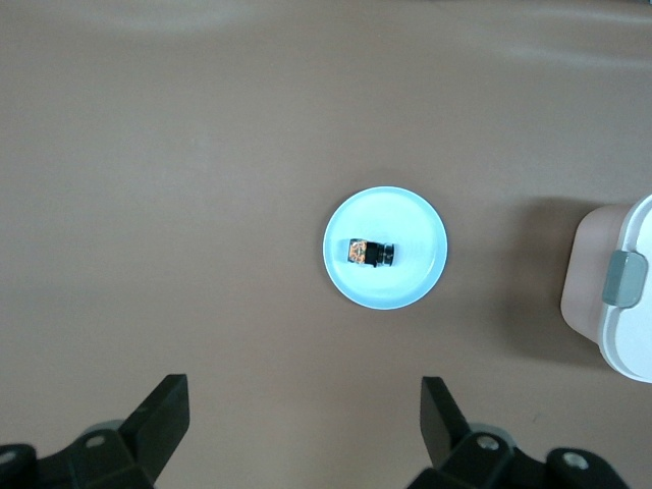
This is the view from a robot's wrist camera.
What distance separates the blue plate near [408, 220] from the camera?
It's 0.603 meters away.

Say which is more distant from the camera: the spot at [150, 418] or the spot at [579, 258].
Farther: the spot at [579, 258]

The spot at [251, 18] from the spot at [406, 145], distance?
Approximately 0.298 meters.

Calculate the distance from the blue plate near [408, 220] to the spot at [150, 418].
Roughly 0.523 meters in a straight line.

